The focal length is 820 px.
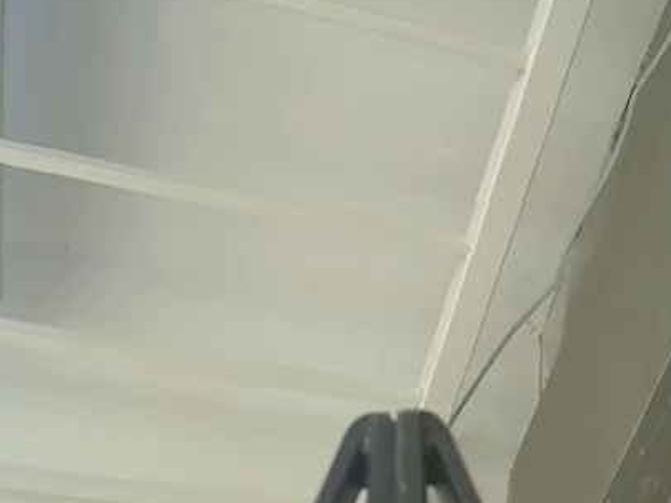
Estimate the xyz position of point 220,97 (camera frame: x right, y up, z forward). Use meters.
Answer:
(-0.141, 0.190, 1.076)

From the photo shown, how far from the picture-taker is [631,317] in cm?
87.2

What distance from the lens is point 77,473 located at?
3.272 ft

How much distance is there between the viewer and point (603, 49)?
1029 millimetres

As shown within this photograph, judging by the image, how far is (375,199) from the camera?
1.124 metres

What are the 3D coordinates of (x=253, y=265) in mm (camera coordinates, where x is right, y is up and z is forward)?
(-108, -23, 1135)

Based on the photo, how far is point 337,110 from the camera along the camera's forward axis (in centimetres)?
108.7

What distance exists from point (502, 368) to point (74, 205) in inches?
24.68

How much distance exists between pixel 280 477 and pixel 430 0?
0.632m

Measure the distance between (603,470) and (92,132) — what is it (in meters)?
0.750

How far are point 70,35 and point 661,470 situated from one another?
0.848m

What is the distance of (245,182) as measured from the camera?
1111mm

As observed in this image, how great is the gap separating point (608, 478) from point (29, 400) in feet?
2.359

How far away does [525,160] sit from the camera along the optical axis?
2.754 ft

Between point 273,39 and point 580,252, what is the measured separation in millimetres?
468

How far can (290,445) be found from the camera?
3.560 feet

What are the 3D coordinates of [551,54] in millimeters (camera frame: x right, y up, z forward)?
(209, 185, 803)

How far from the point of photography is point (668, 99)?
0.911m
